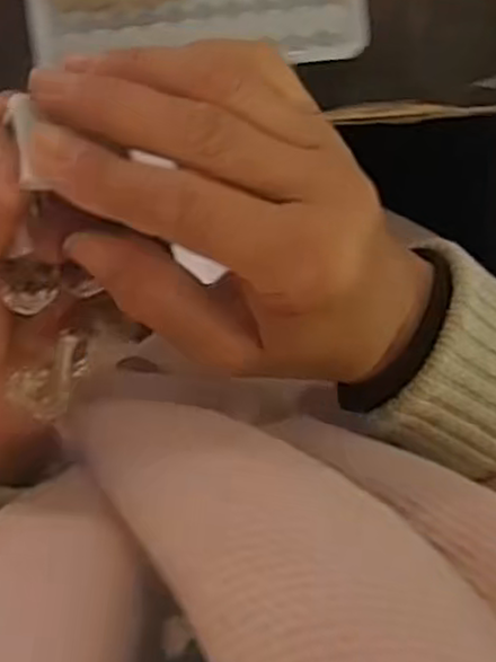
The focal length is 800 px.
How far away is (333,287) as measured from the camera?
0.742ft

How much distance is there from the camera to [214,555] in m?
0.224

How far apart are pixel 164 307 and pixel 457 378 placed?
0.353 ft

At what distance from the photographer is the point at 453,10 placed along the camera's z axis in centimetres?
33.5

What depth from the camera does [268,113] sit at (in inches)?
8.87

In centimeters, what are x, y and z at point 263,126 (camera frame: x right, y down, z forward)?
(0.4, -5.9, 22.3)

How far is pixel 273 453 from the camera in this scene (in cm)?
24.3

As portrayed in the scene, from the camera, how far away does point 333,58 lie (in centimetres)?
31.4

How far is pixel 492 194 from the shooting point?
50.4 cm

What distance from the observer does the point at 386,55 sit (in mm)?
338

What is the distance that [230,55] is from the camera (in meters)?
0.227

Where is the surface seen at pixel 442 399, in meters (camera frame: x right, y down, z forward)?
(0.066, 0.022, 0.286)

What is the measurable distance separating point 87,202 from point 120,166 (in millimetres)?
14

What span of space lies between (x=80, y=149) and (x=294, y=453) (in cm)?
10.8

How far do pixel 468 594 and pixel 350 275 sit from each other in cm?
8.8

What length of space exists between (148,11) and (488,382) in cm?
18.7

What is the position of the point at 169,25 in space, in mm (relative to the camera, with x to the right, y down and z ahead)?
(-31, -121, 300)

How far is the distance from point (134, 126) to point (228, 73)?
3.2cm
